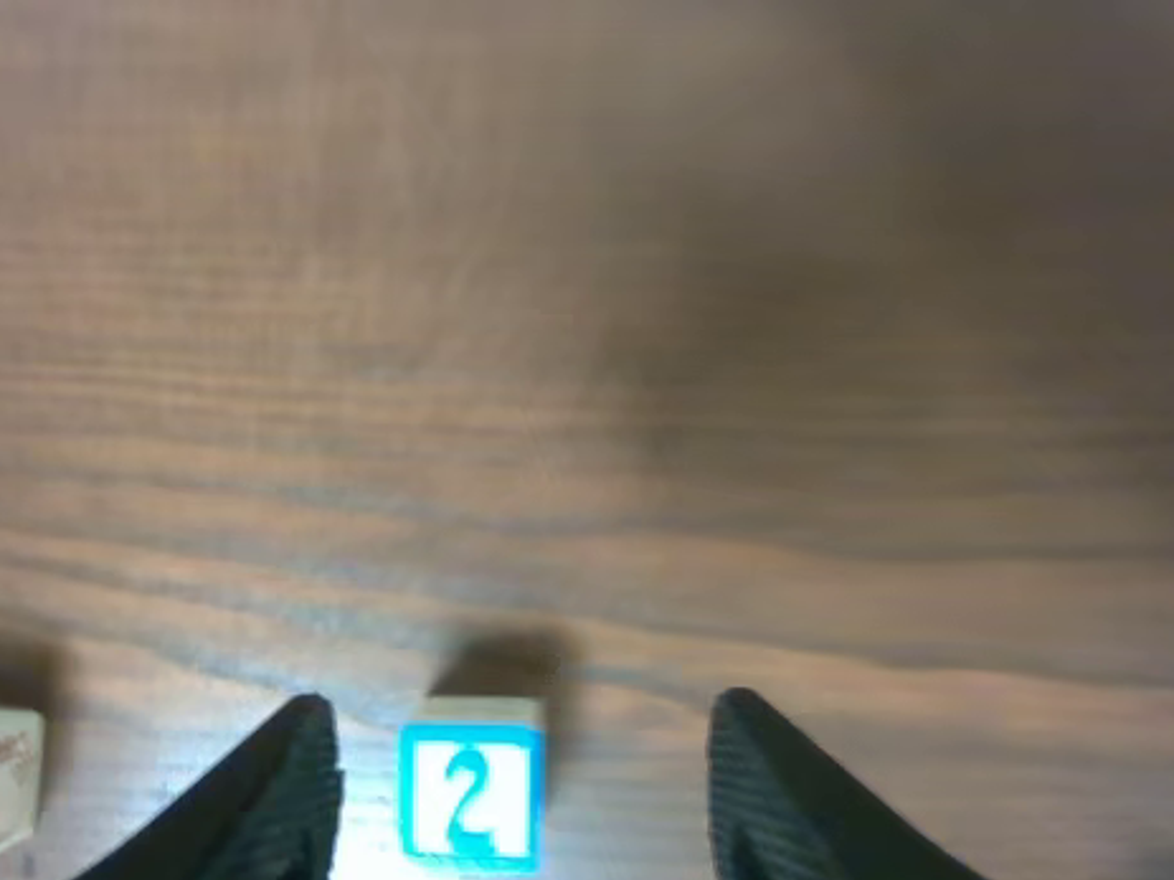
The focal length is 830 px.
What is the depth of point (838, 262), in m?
0.212
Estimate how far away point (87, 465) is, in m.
0.218
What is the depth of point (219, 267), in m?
0.222
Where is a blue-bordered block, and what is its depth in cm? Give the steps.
Location: (472, 744)
Endpoints: (399, 784), (543, 784)
Span in pixels = 543 - 399 = 144 px
Physical span ~ 3.1 cm
Distance = focal length * physical span / span in pixels = 830 * 3.1 / 144 = 17.9 cm
